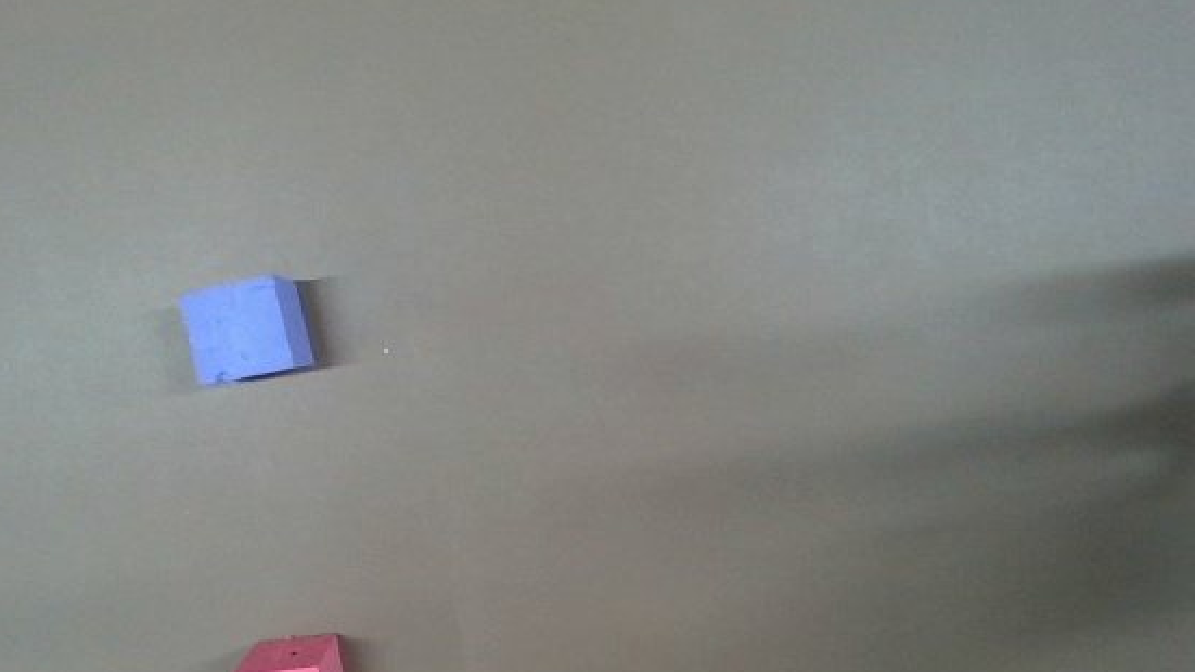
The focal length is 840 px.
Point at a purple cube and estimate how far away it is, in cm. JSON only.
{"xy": [248, 326], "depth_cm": 52.3}
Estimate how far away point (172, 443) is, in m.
0.59
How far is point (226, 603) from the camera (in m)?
0.60
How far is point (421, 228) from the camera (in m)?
0.57
